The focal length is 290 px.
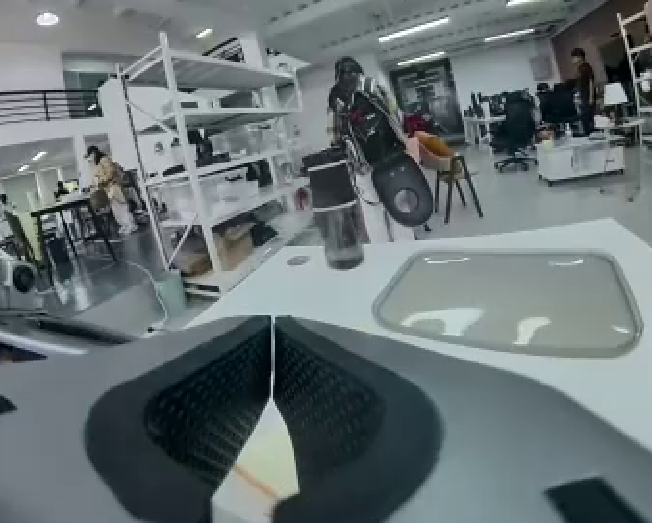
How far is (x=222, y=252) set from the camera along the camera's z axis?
2.175 m

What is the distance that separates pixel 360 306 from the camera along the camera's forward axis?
0.513 metres

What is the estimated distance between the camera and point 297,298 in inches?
22.70

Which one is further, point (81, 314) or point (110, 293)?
point (110, 293)

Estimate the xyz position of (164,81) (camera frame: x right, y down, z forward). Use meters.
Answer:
(-1.395, -1.502, 1.928)

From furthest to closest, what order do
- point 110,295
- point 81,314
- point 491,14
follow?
point 491,14, point 110,295, point 81,314

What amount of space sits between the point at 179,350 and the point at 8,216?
3.908 meters

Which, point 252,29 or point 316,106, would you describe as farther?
point 316,106

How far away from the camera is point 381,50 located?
14.775 feet

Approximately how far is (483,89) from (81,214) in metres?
7.598

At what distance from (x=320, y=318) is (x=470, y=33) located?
20.714 ft

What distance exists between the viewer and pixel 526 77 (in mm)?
4513

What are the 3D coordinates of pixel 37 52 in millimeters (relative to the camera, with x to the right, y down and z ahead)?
(-7122, -4644, 3732)

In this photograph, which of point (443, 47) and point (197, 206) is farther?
point (443, 47)

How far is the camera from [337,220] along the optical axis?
598 mm

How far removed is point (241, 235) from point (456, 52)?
5.493m

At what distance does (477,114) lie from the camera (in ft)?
16.419

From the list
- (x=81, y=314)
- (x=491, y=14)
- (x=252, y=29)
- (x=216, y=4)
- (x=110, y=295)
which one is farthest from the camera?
(x=491, y=14)

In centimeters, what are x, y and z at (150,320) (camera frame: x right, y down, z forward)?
(-129.5, 51.2, 203.6)

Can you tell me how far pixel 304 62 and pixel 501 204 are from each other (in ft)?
13.907

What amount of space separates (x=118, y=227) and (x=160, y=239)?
275.7 centimetres

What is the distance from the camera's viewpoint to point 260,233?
272.0 cm

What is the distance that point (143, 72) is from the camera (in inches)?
62.16
